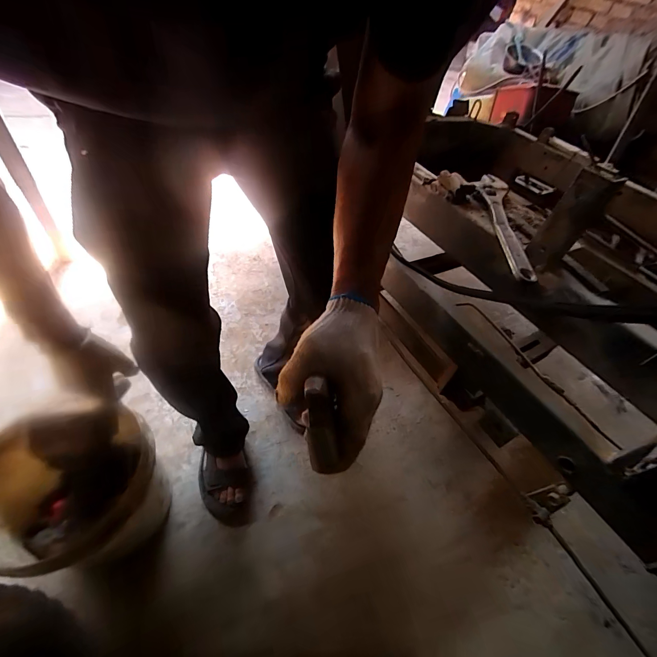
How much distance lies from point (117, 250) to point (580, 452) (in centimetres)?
73.2

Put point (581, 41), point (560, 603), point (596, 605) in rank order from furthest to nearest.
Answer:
point (581, 41)
point (560, 603)
point (596, 605)

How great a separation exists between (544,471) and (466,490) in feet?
0.76

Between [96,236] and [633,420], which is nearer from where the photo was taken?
[96,236]

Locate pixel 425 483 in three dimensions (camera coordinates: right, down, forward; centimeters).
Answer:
(26.1, 41.6, 87.6)

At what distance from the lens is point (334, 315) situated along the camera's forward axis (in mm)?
307

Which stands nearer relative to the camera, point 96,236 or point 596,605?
point 96,236

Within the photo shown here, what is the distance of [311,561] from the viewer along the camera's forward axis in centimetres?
72.0

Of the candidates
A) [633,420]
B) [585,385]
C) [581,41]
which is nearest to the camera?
[633,420]

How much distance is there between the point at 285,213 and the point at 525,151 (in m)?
0.96

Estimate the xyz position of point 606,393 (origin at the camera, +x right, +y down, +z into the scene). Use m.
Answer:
(0.967, 0.226, 1.135)

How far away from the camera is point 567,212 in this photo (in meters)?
0.44

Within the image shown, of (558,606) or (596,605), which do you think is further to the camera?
(558,606)

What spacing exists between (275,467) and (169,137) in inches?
28.97

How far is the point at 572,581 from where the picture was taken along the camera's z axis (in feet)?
2.36

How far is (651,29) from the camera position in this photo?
1613 mm

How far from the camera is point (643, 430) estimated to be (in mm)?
1037

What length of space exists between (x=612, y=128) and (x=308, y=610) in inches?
82.83

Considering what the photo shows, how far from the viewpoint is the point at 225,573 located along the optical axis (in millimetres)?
681

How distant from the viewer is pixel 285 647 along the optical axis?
0.62 m

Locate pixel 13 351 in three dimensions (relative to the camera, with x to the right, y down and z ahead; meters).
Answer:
(-0.904, 0.067, 0.937)

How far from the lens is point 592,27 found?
1.83 metres

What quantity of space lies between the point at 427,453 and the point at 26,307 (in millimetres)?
915
